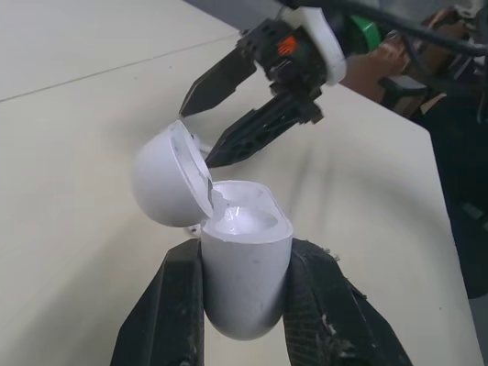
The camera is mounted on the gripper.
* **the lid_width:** 0.7 inches.
